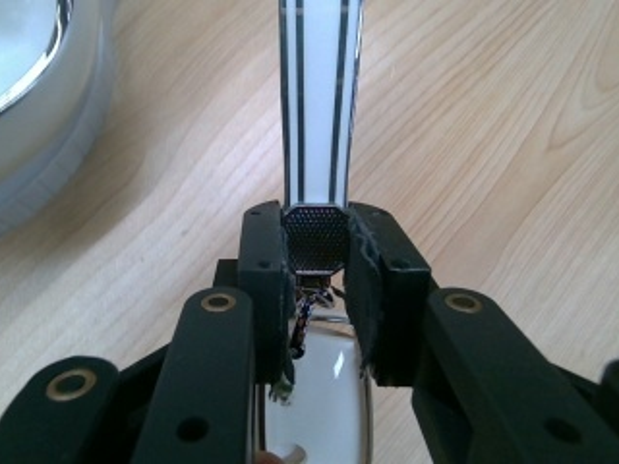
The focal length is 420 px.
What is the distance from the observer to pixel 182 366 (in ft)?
0.187

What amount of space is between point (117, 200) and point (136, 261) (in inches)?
1.06

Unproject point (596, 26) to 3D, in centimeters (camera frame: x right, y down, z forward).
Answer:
(14.8, -10.7, 23.0)

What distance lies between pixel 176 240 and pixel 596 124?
20.6cm

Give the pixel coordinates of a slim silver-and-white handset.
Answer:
(318, 145)

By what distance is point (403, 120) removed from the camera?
19.6cm

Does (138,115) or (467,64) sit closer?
(138,115)

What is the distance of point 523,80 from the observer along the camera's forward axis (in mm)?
214

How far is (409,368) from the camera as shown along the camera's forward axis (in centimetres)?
8.2

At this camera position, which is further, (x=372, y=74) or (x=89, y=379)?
(x=372, y=74)

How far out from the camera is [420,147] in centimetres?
19.5

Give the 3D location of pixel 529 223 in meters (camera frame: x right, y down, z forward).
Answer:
(0.098, -0.004, 0.196)

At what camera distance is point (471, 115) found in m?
0.204

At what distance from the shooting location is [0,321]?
0.479 feet

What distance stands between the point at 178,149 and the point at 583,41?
0.211 meters

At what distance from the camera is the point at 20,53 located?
0.150m

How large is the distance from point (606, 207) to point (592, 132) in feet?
0.124

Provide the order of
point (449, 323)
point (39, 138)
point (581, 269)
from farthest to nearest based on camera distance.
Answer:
point (581, 269)
point (39, 138)
point (449, 323)
